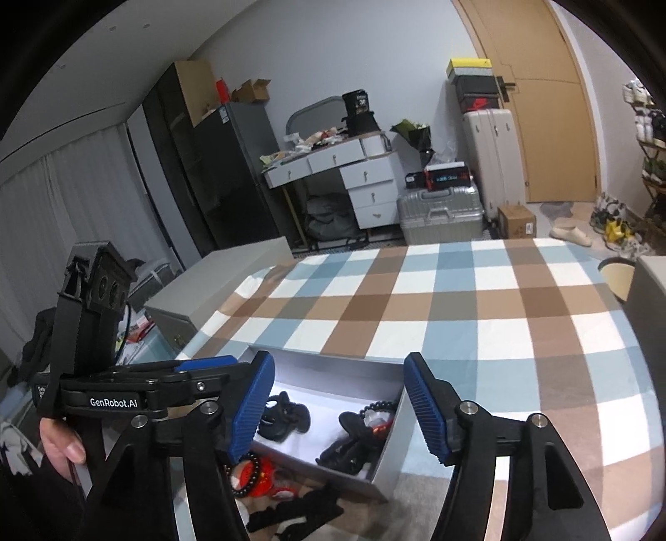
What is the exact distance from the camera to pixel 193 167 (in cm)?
199.6

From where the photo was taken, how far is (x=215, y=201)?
2.144 m

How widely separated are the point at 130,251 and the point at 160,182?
92.9cm

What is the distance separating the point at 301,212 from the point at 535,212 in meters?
1.889

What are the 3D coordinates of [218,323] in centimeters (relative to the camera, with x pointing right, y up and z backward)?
(-24.8, -7.1, -47.7)

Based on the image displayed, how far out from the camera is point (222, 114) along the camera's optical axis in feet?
4.993

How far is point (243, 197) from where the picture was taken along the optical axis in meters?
1.940

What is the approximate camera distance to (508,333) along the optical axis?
24.1cm

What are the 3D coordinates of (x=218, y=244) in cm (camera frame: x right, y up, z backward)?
(-128.4, 47.0, -245.2)

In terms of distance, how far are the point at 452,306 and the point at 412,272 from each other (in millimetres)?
118

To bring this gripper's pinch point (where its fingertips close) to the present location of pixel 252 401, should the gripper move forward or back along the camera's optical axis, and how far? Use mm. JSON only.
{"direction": "back", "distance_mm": 45}

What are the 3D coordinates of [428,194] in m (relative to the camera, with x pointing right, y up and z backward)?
(0.464, 0.503, -1.245)

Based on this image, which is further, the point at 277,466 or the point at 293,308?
the point at 293,308

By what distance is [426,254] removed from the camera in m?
0.453

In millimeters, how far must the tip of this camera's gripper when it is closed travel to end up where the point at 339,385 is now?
123

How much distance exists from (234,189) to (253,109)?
75.0 cm

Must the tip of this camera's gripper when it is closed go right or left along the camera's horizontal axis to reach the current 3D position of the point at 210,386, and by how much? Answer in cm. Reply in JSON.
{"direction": "left", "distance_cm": 7.5}

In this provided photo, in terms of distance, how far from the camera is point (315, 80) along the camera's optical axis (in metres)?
1.588

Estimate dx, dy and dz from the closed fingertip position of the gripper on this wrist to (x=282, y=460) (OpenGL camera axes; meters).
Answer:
(-0.045, -0.092, -0.029)

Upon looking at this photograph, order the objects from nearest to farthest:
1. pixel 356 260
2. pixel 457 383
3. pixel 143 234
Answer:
pixel 457 383 < pixel 356 260 < pixel 143 234

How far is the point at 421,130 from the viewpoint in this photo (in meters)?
1.417

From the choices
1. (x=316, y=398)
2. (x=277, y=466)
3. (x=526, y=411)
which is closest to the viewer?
(x=526, y=411)

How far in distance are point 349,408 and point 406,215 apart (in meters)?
1.297

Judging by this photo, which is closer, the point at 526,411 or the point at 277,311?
the point at 526,411

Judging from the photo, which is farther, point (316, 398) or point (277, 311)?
point (277, 311)

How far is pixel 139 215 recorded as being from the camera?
240.1 centimetres

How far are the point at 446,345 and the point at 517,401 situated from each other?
0.350 ft
